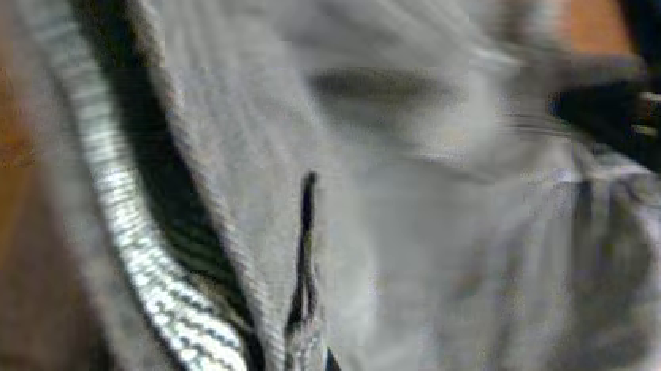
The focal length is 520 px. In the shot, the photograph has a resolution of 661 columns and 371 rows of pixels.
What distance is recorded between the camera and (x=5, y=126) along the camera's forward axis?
0.566 ft

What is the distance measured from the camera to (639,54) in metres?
0.507

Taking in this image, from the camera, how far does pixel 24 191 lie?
0.175m

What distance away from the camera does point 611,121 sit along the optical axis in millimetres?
367
